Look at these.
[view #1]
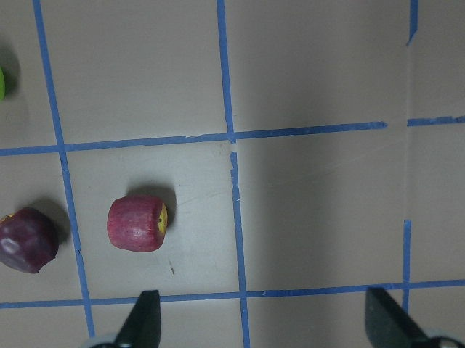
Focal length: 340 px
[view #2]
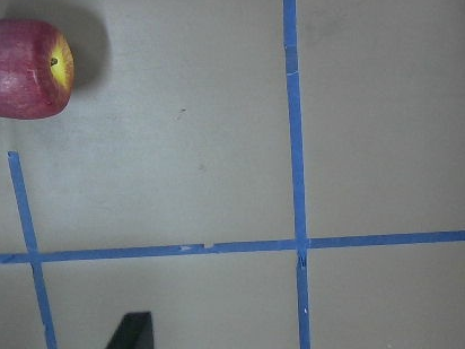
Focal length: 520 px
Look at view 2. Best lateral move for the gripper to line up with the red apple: left.
